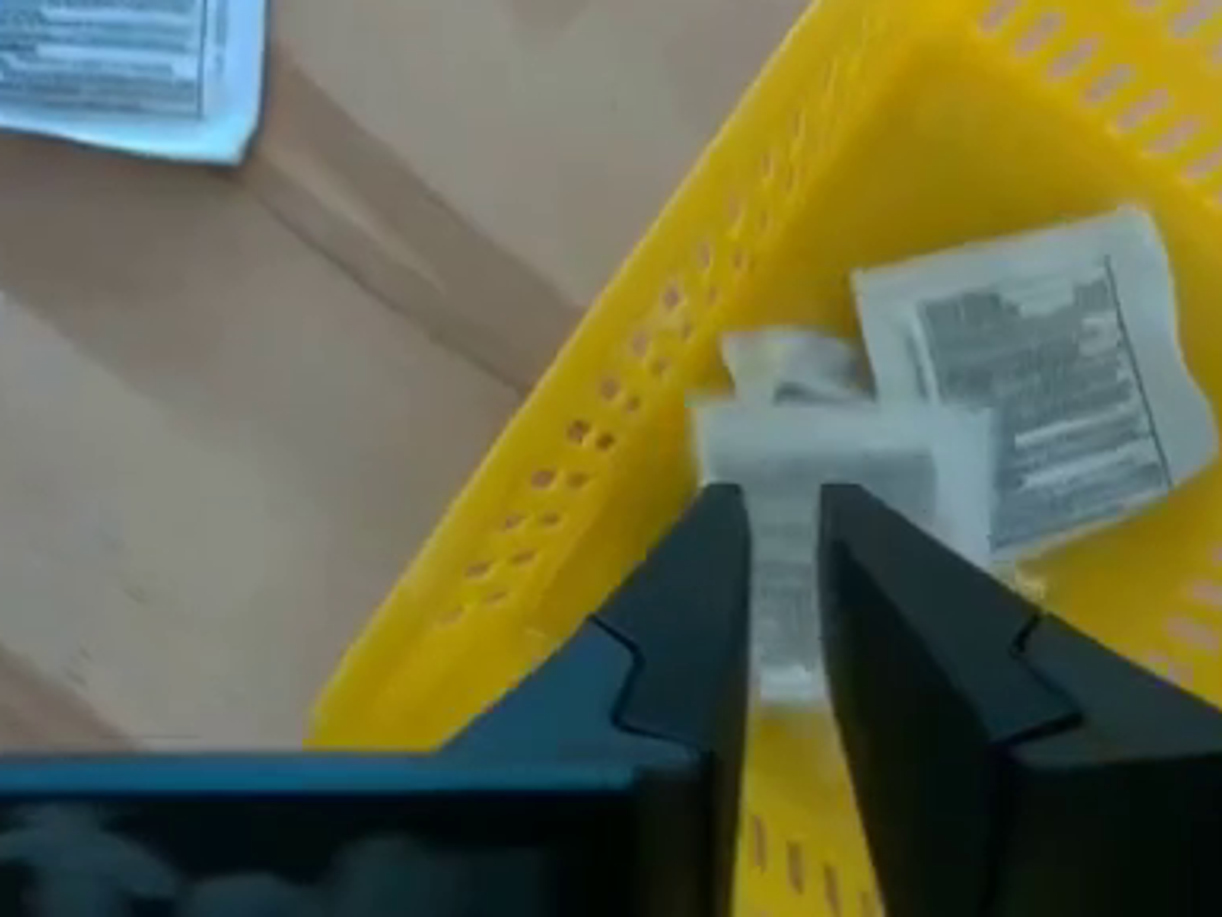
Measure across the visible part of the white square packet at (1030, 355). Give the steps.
Physical size ≈ 4.9 cm
Endpoints: (999, 240), (1078, 535)
Size in the image = √((1078 − 999)² + (535 − 240)²) = 305 px
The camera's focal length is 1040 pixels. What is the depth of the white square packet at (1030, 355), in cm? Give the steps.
Depth = focal length × physical size / size in the image = 1040 × 4.9 / 305 = 16.7 cm
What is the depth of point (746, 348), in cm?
16.1
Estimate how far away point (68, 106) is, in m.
0.167
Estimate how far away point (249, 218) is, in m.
0.171
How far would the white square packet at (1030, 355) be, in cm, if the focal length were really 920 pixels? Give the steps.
Depth = focal length × physical size / size in the image = 920 × 4.9 / 305 = 14.8 cm
